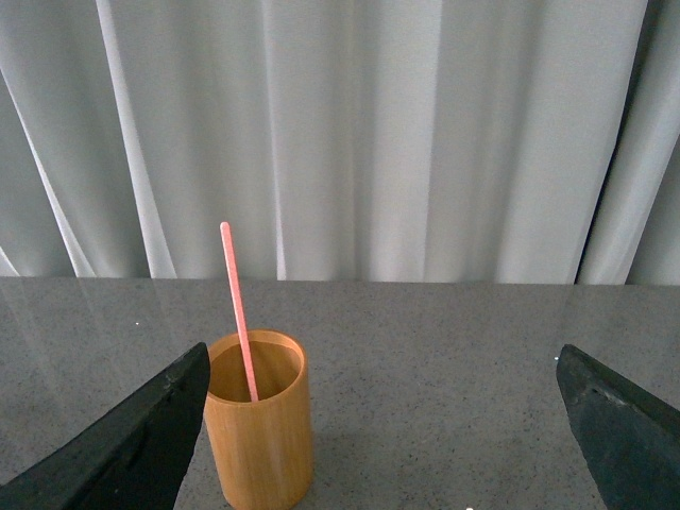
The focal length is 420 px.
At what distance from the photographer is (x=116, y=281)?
659 mm

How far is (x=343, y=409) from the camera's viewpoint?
43.6 cm

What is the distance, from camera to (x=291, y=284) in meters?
0.645

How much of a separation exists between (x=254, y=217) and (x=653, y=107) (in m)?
0.545

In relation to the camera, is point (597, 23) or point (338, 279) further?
point (338, 279)

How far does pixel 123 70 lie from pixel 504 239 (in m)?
0.548

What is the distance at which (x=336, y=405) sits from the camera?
1.446 feet

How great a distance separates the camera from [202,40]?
515 mm

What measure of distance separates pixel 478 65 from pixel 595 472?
1.664 ft

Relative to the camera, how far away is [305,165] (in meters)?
0.560

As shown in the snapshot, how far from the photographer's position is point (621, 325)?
0.553 m

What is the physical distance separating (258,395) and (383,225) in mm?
331

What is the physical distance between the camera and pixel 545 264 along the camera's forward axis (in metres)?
0.629

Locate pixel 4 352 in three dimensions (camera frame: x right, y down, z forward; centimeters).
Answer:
(-41.8, 11.4, 52.1)

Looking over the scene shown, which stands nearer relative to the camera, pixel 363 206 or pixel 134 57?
pixel 134 57

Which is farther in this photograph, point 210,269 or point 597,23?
point 210,269

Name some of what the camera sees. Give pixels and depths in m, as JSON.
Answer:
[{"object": "holder", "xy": [260, 420], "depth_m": 0.284}]

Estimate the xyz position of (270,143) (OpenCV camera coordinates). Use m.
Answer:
(-0.091, -0.152, 0.550)
